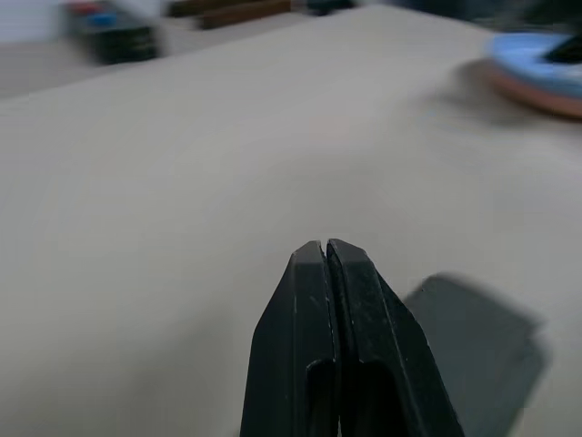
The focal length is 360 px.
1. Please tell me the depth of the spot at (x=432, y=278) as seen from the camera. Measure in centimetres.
20.3 cm.
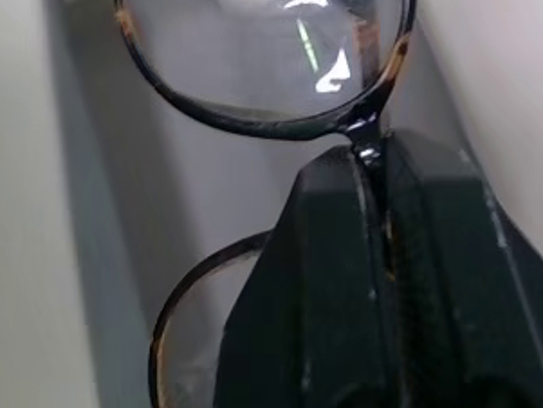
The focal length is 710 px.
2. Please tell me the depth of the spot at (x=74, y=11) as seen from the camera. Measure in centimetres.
24.7 cm.
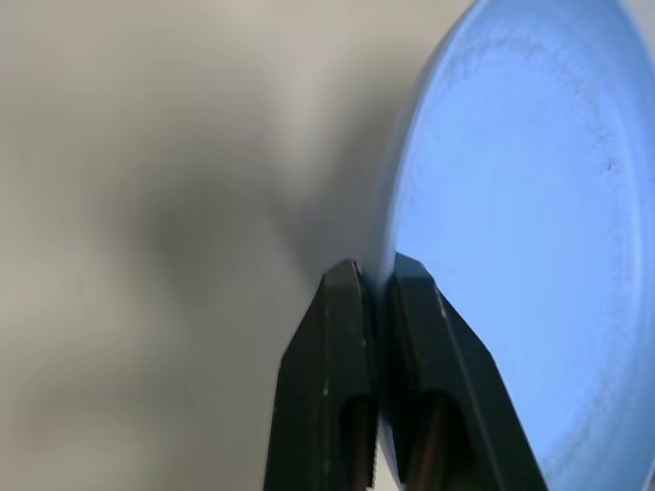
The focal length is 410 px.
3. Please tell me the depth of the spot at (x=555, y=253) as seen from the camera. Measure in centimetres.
16.1 cm.
